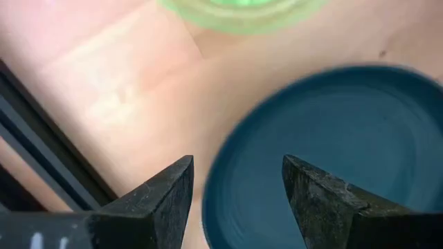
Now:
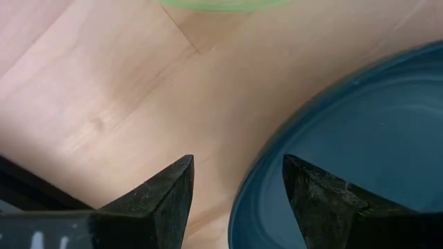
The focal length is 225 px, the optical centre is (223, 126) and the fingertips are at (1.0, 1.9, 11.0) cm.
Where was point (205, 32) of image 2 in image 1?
[210, 44]
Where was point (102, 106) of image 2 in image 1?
[129, 82]
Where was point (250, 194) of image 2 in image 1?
[217, 180]
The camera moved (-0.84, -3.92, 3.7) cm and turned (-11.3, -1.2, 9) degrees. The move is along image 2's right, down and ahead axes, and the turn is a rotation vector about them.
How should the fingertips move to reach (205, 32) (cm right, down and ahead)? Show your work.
In image 1: (210, 44)
Lens distortion: small
Corrected for the turn = (210, 44) rotated by (11.3, 1.2, -9) degrees = (196, -7)
Parallax in y = -7 − 32 = -39 px
Pixels from centre = -7 − 126 = -133 px
Depth = (focal length × move down − pixels from centre × move ahead) / parallax = (225 × (-3.92) − (-133) × 3.7) / (-39) = (-882 − (-492.1)) / (-39) = -389.9 / (-39) = 10.0 cm
Right of the camera = (x − centre x) × depth / focal length = (205 − 223) × 10.0 / 225 = -0.8 cm
Down from the camera = (y − centre y) × depth / focal length = (32 − 126) × 10.0 / 225 = -4.2 cm
From the fingertips = (right, down, depth) − fingertips = (-0.8, -4.2, 10.0) − (1.0, 1.9, 11.0) = (-1.8, -6.1, -1.0) cm
Is that point where the fingertips would close? no
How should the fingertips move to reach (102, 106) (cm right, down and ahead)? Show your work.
In image 1: (129, 82)
Lens distortion: small
Corrected for the turn = (129, 82) rotated by (11.3, 1.2, -9) degrees = (120, 50)
Parallax in y = 50 − 106 = -56 px
Pixels from centre = 50 − 126 = -76 px
Depth = (focal length × move down − pixels from centre × move ahead) / parallax = (225 × (-3.92) − (-76) × 3.7) / (-56) = (-882 − (-281.2)) / (-56) = -600.8 / (-56) = 10.7 cm
Right of the camera = (x − centre x) × depth / focal length = (102 − 223) × 10.7 / 225 = -5.8 cm
Down from the camera = (y − centre y) × depth / focal length = (106 − 126) × 10.7 / 225 = -1.0 cm
From the fingertips = (right, down, depth) − fingertips = (-5.8, -1.0, 10.7) − (1.0, 1.9, 11.0) = (-6.8, -2.9, -0.3) cm
Is that point where the fingertips would close? no
